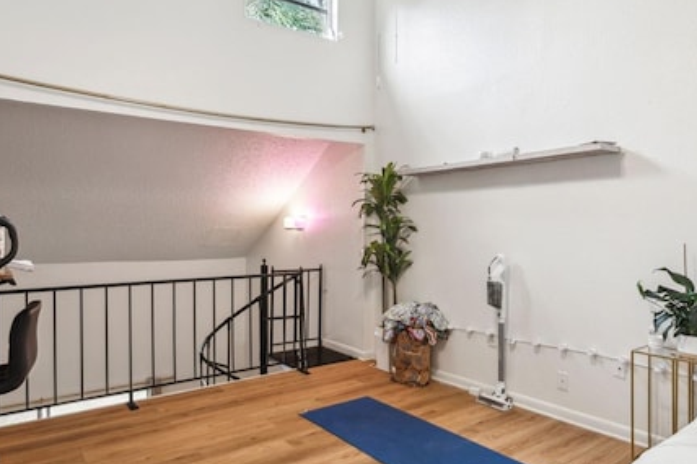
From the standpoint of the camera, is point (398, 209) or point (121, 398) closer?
point (398, 209)

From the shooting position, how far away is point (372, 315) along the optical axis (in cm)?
520

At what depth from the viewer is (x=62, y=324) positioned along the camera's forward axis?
18.5 ft

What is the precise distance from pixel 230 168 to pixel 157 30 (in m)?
1.61

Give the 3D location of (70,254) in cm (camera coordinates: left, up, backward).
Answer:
(292, -24, -545)

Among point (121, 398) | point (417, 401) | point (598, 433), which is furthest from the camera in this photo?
point (121, 398)

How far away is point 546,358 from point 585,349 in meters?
0.33

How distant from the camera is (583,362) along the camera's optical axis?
3.46 m

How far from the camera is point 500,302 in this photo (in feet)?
12.5

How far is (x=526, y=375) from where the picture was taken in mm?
3819

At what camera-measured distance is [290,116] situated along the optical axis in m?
4.72

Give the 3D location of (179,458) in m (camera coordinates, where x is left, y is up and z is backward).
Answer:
(1.01, -1.37, -3.11)

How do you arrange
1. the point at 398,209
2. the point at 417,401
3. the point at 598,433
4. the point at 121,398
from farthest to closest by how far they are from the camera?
the point at 121,398
the point at 398,209
the point at 417,401
the point at 598,433

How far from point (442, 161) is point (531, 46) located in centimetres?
120

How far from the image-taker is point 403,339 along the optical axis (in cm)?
444

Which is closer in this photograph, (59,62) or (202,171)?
(59,62)

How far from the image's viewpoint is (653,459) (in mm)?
1579

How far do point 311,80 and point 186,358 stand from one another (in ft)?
12.7

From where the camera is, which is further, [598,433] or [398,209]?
[398,209]

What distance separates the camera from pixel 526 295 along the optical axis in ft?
12.5

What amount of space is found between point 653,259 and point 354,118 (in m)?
3.09

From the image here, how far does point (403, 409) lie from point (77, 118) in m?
3.49

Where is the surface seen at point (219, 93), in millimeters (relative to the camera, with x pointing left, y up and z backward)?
(1100, 1187, -4319)
